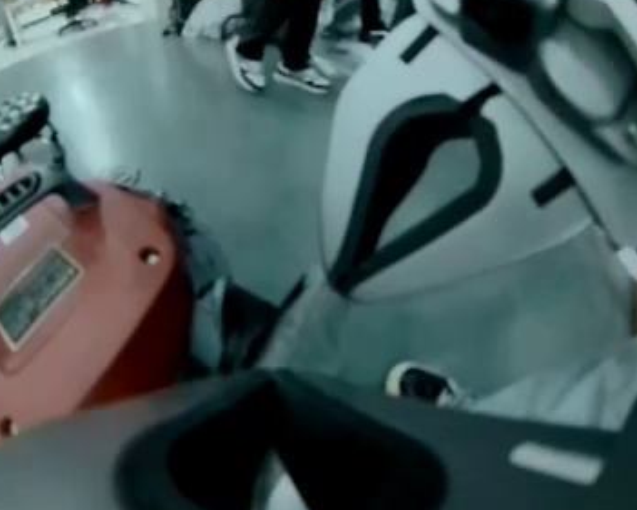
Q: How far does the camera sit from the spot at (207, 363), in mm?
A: Around 160 mm.
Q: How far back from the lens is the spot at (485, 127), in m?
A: Its depth is about 0.077 m.
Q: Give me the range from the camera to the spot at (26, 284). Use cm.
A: Its depth is about 10.2 cm.
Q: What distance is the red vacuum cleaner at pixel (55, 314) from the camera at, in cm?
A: Roughly 9.9 cm from the viewpoint.
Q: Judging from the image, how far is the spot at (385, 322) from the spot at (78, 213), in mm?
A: roughly 607 mm
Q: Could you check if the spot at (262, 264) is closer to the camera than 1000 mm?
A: Yes
